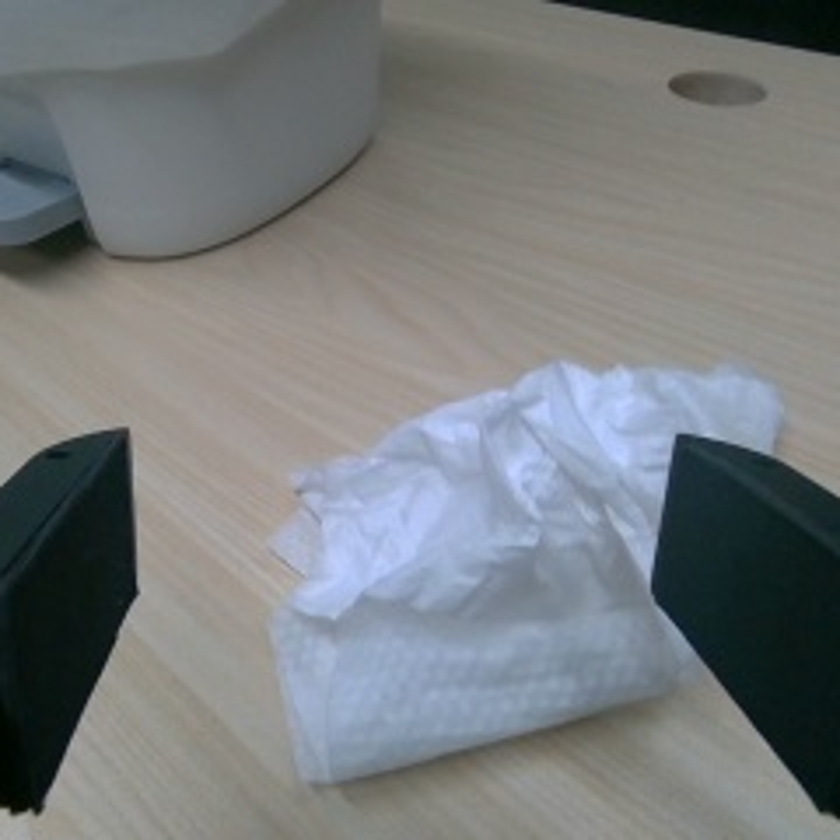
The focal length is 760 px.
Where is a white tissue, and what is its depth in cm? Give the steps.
Location: (467, 628)
Edges: (486, 394), (574, 715)
Apparent size = sqrt((574 - 486)**2 + (715 - 394)**2) = 333 px
True size ~ 7.0 cm
Distance from the camera = focal length * true size / apparent size = 760 * 7.0 / 333 = 16.0 cm
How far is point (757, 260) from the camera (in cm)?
28.6
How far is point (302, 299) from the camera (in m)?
0.284
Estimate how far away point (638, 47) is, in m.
0.455
